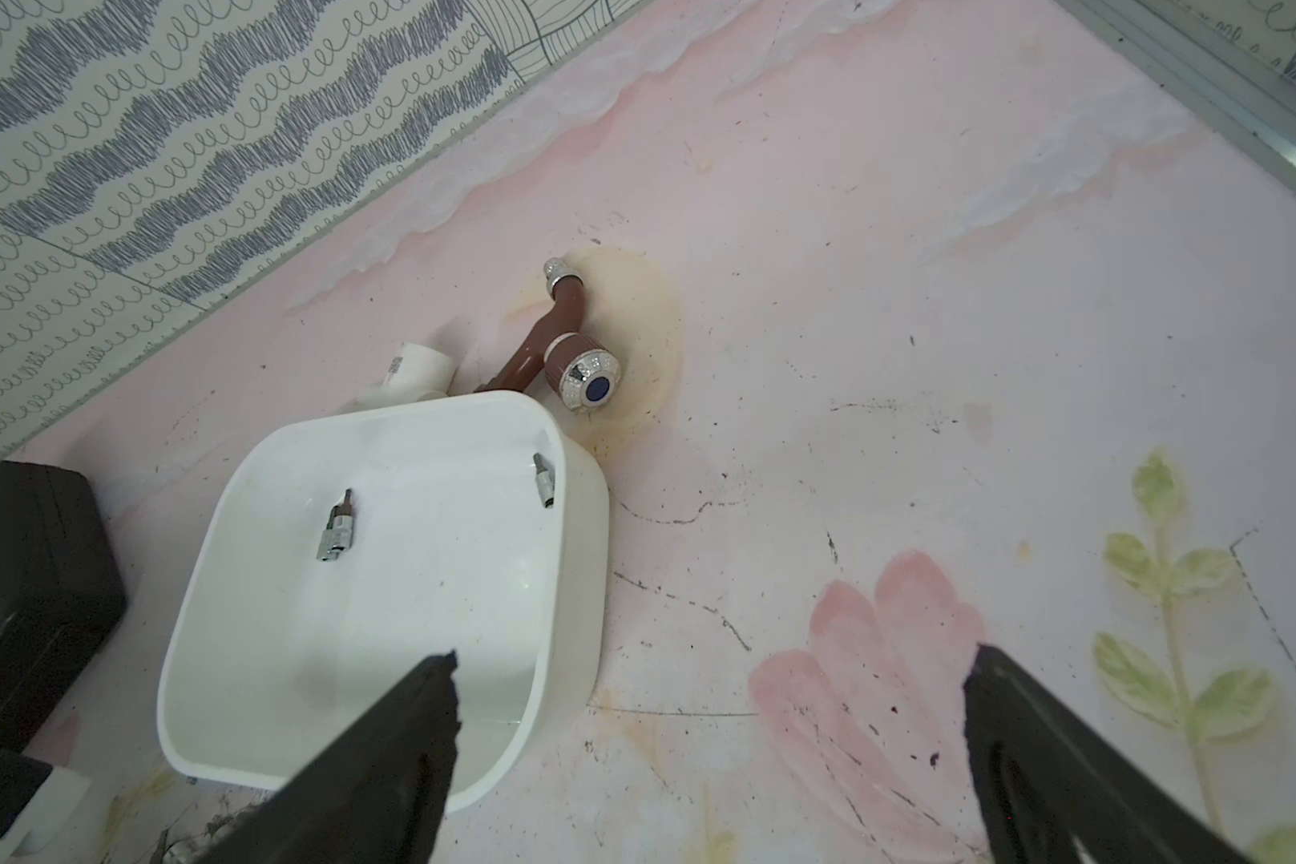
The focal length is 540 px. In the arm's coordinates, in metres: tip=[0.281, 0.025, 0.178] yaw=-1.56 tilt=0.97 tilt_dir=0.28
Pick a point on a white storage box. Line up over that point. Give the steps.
White storage box: pixel (374, 619)
Where the gripper would land: (843, 667)
Error right in the picture ≈ -0.277 m
Error up in the picture ≈ 0.019 m
Picture right, in the arm's axes = (cos(yaw), sin(yaw)) = (cos(-1.56), sin(-1.56)) = (0.011, -1.000)
Picture up, in the arm's axes = (-sin(yaw), cos(yaw)) = (1.000, 0.011)
Move = error right * picture right + error up * picture up = -0.277 * (0.011, -1.000) + 0.019 * (1.000, 0.011) = (0.016, 0.277) m
New position = tip + move = (0.281, 0.025) + (0.016, 0.277) = (0.297, 0.302) m
Length of the move = sqrt(0.016^2 + 0.277^2) = 0.277 m
Lined up to begin with (within 0.02 m)? 0.277 >= 0.02, so no
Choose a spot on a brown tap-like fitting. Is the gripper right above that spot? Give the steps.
Brown tap-like fitting: pixel (564, 345)
Where the gripper would land: (843, 667)
Error right in the picture ≈ -0.135 m
Error up in the picture ≈ 0.150 m
Picture right, in the arm's axes = (cos(yaw), sin(yaw)) = (cos(-1.56), sin(-1.56)) = (0.011, -1.000)
Picture up, in the arm's axes = (-sin(yaw), cos(yaw)) = (1.000, 0.011)
Move = error right * picture right + error up * picture up = -0.135 * (0.011, -1.000) + 0.150 * (1.000, 0.011) = (0.149, 0.137) m
New position = tip + move = (0.281, 0.025) + (0.149, 0.137) = (0.430, 0.162) m
Length of the move = sqrt(0.149^2 + 0.137^2) = 0.202 m
Lined up (within 0.02 m)? 0.202 >= 0.02, so no
